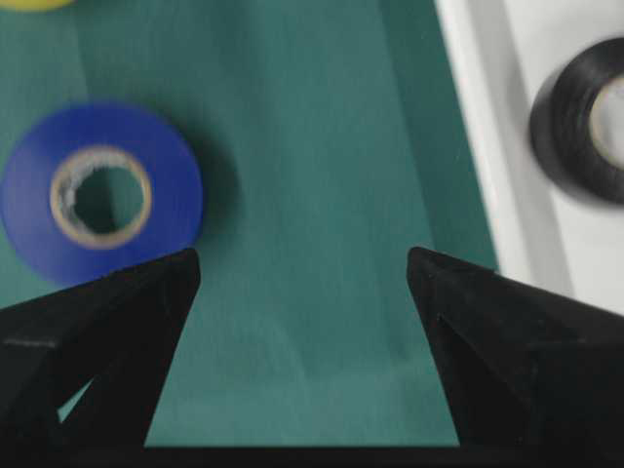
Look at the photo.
**Depth reading at pixel (419, 362)?
1. 26.2 centimetres
2. 38.1 centimetres**
1. 26.2 centimetres

**From the camera, how far is pixel (73, 156)?
1. 46.6 centimetres
2. 23.9 centimetres**
2. 23.9 centimetres

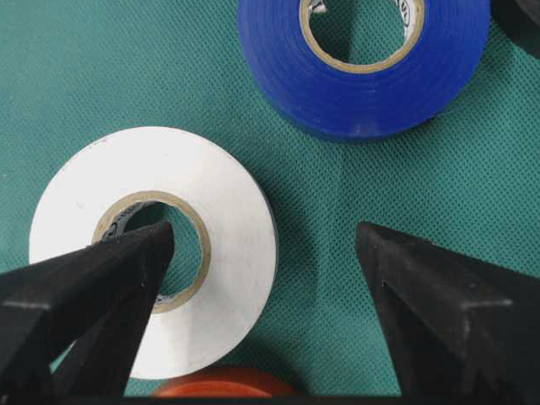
**Depth reading at pixel (352, 296)?
1. 4.2 centimetres
2. 8.8 centimetres
3. 18.0 centimetres**
3. 18.0 centimetres

**From the camera, how far is pixel (532, 34)?
1. 16.6 centimetres
2. 9.3 centimetres
3. 29.6 centimetres
4. 52.8 centimetres**
1. 16.6 centimetres

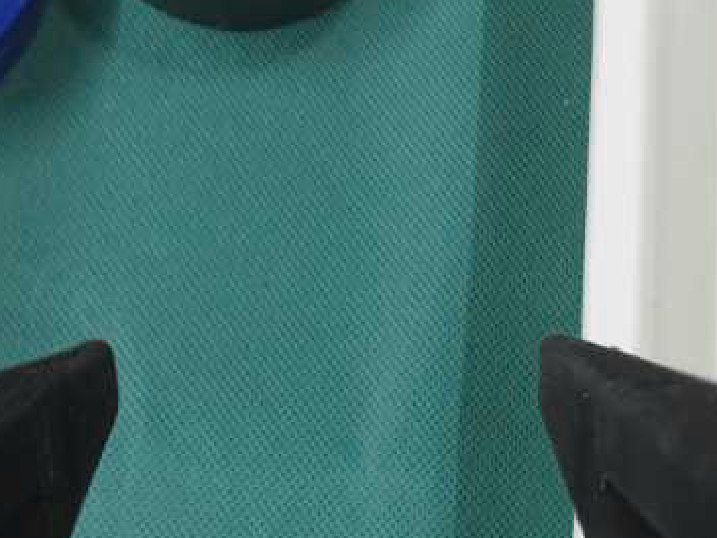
**Depth reading at pixel (656, 135)?
1. 15.1 centimetres
2. 28.4 centimetres**
2. 28.4 centimetres

**From the camera, how far is pixel (709, 347)?
1. 9.4 centimetres
2. 5.6 centimetres
3. 27.1 centimetres
4. 16.0 centimetres**
3. 27.1 centimetres

